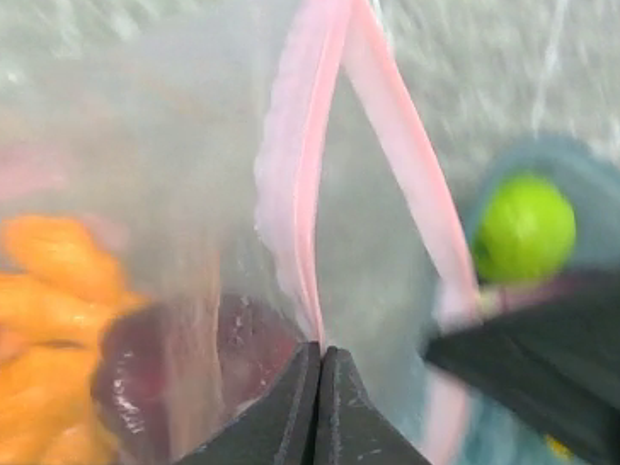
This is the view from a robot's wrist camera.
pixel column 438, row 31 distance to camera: 0.543 metres
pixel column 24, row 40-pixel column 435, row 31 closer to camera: Pixel column 24, row 40
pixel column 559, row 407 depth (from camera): 0.214 metres
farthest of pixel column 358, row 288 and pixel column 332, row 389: Pixel column 358, row 288
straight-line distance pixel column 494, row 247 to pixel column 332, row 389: 0.375 metres
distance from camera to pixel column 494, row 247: 0.465 metres
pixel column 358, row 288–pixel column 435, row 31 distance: 0.223 metres
